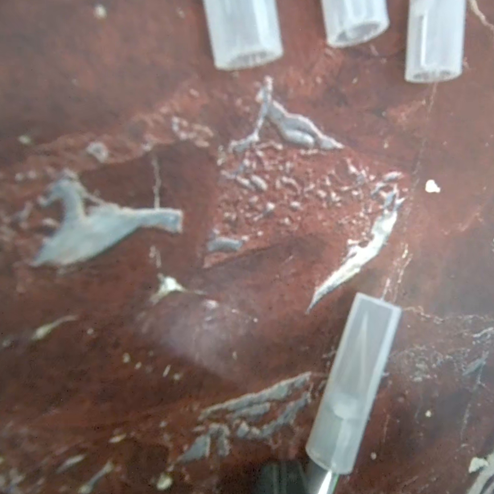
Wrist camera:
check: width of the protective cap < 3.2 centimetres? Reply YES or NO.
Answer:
YES
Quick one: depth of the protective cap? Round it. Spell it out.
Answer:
ten centimetres
